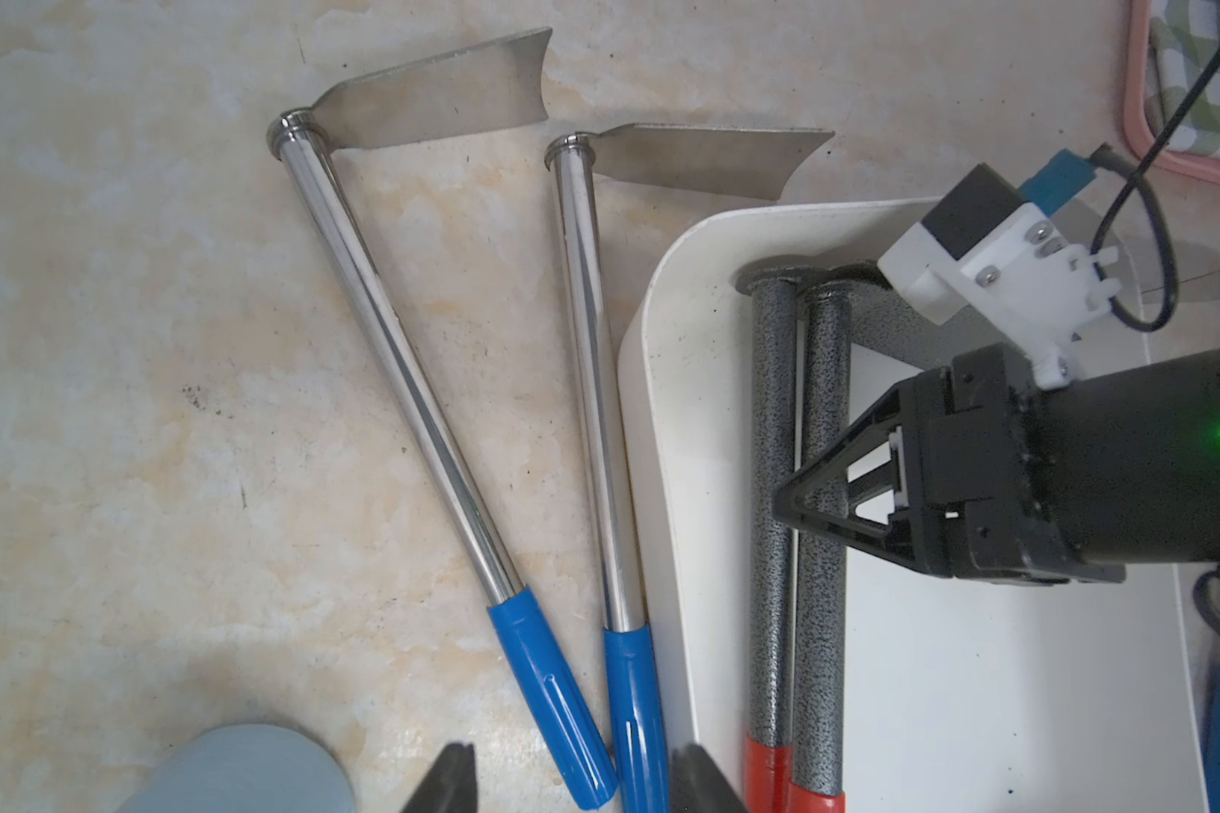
If the camera were centred on the blade at (469,91) and should pan to centre the speckled rough-coated shaft at (774,291), which pan direction would be an error, left or right?
Answer:
Left
Passing an item from the spot of the blade at (469,91) to the spot of the speckled rough-coated shaft at (774,291), which image direction does it move: left or right?
Answer:
Right
